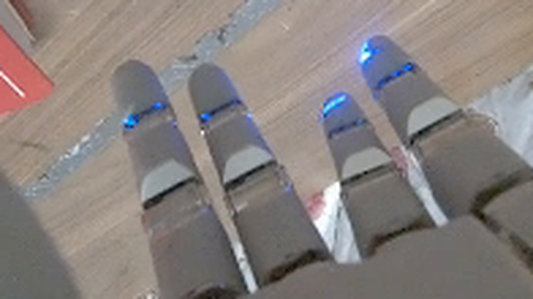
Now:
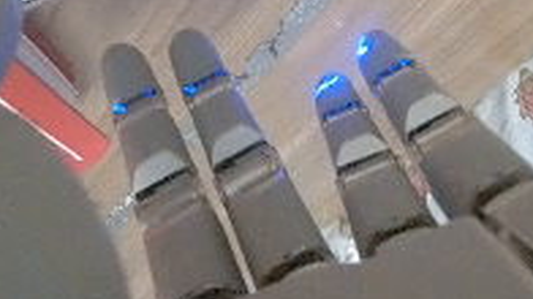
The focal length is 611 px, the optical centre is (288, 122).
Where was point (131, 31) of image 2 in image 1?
out of view
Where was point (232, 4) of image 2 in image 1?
out of view
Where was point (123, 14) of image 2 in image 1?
out of view
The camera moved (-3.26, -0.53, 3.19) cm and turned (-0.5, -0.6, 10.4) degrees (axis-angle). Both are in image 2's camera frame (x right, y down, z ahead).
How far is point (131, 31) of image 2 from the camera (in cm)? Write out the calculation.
In image 1: out of view, so can't triangulate
Estimated depth ≈ 24.6 cm
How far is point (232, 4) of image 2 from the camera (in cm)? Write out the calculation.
In image 1: out of view, so can't triangulate
Estimated depth ≈ 26.3 cm
